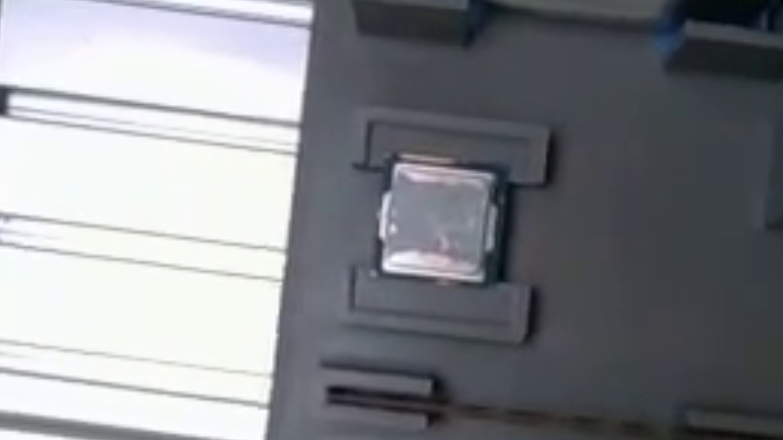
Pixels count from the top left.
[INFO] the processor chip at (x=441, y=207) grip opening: 4 cm
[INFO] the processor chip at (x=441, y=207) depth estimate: 35 cm
